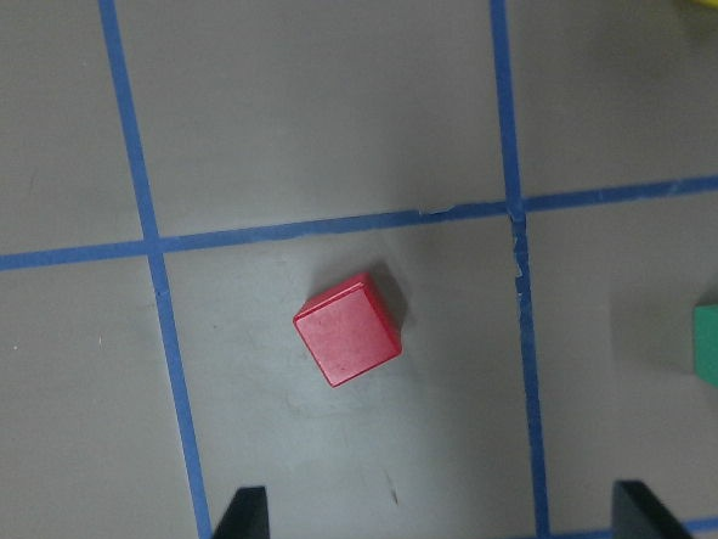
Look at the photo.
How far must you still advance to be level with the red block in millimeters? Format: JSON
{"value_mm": 173}

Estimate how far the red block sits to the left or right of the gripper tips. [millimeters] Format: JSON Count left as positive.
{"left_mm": 39}

